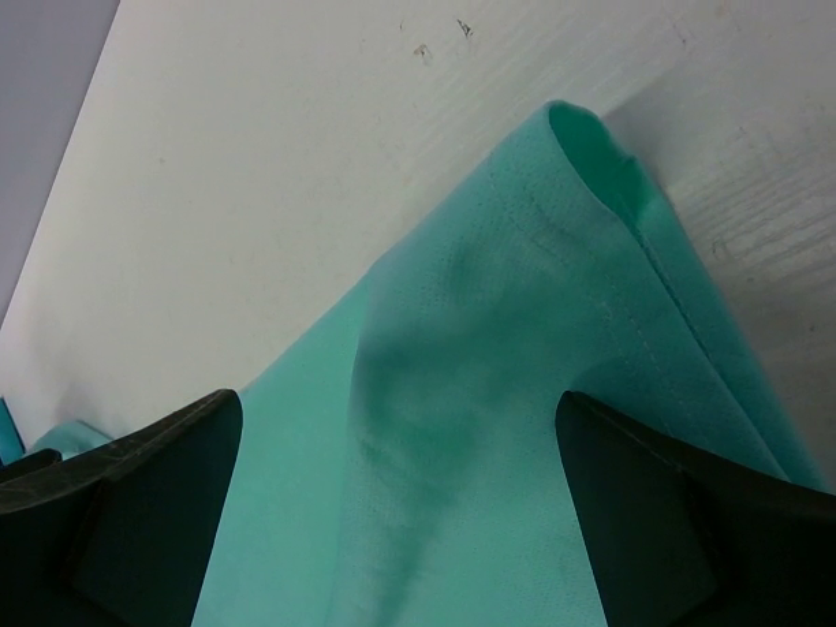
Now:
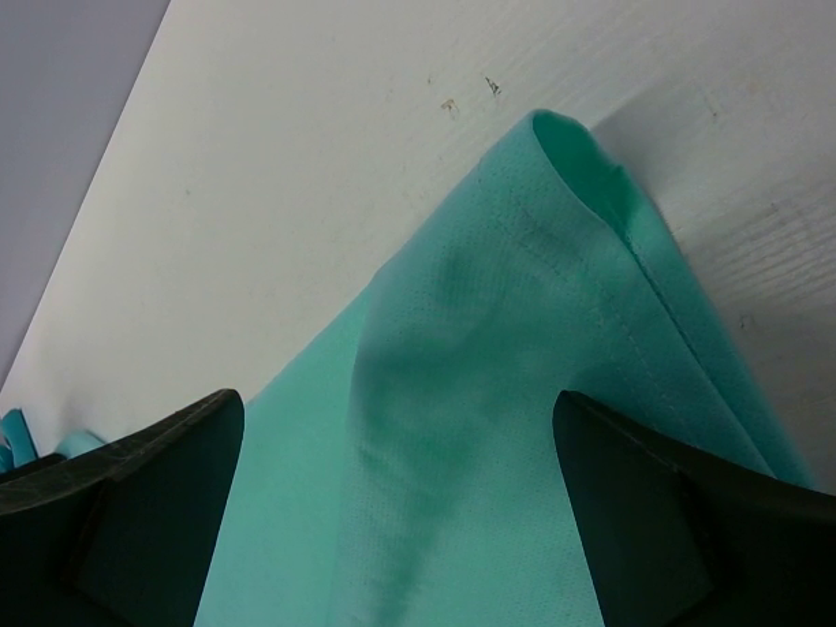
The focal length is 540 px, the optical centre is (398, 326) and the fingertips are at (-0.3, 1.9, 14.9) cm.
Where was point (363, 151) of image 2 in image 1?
[338, 104]
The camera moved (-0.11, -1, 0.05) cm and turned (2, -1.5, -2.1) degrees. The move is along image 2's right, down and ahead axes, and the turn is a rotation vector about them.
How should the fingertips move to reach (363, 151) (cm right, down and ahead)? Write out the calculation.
Match in image 1: (338, 104)
Lens distortion: small
Without the rotation = (338, 104) rotated by (-2, 1.5, 2.1) degrees = (361, 124)
Disparity in y = 124 - 151 = -27 px
Pixels from centre = 124 - 326 = -202 px
Depth = (focal length * move down - pixels from centre * move ahead) / disparity = (540 * (-1) - (-202) * 0.05) / (-27) = (-540 - (-10.1)) / (-27) = -529.9 / (-27) = 19.6 cm
Right of the camera = (x - centre x) * depth / focal length = (363 - 398) * 19.6 / 540 = -1.3 cm
Down from the camera = (y - centre y) * depth / focal length = (151 - 326) * 19.6 / 540 = -6.4 cm
From the fingertips = (right, down, depth) - fingertips = (-1.3, -6.4, 19.6) - (-0.3, 1.9, 14.9) = (-1.0, -8.3, 4.7) cm
Between the fingers? no
